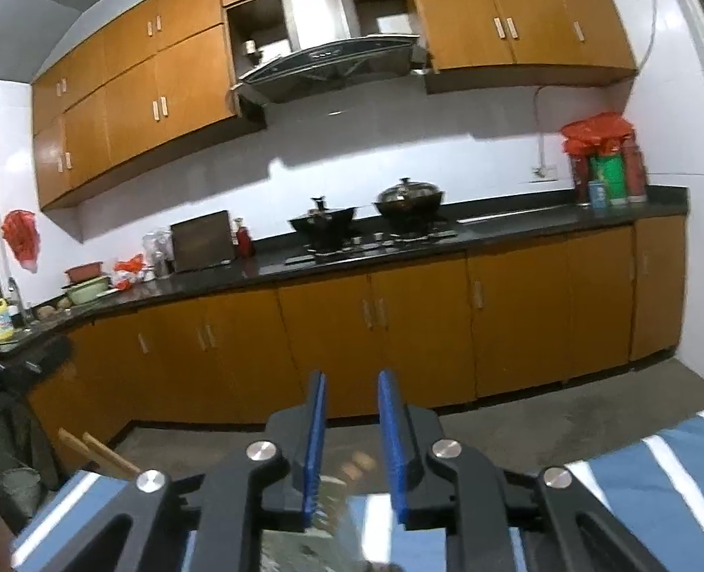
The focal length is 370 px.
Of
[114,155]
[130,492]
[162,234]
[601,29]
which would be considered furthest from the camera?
[162,234]

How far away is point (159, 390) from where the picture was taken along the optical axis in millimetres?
1667

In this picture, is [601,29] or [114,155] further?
[114,155]

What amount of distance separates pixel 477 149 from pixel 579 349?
1123 millimetres

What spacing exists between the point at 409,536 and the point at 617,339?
5.011 ft

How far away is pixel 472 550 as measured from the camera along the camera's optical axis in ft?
0.168

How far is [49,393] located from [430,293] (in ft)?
5.963

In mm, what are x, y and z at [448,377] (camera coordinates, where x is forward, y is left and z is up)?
(1472, -408, -388)

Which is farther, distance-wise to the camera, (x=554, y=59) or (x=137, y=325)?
(x=137, y=325)

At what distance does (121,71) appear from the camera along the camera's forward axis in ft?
4.796

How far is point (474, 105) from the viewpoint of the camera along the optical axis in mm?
1690

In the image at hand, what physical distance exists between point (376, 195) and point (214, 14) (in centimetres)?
130.8

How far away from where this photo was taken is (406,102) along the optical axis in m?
1.734

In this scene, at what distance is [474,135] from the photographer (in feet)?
5.680

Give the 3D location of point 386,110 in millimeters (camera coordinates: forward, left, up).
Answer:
(1758, -182, 924)

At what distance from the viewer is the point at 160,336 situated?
5.168 feet

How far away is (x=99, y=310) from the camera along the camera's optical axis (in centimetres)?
159.6

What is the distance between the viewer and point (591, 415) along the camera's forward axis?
3.970 ft

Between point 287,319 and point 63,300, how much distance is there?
169.2cm

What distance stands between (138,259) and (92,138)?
84.3 centimetres

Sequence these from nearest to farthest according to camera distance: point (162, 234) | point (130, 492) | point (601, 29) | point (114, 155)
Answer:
point (130, 492), point (601, 29), point (114, 155), point (162, 234)

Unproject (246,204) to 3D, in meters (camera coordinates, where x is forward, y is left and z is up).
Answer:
(1.958, 0.591, 0.462)
